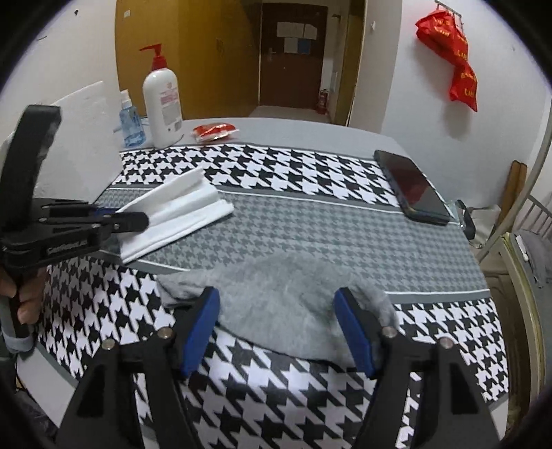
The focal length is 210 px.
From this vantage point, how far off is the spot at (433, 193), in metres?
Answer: 0.234 m.
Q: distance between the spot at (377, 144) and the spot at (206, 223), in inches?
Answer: 14.4 in.
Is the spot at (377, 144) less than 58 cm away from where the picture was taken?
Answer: Yes.
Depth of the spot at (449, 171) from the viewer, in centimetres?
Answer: 107.2 cm.
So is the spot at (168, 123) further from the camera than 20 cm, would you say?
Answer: Yes.
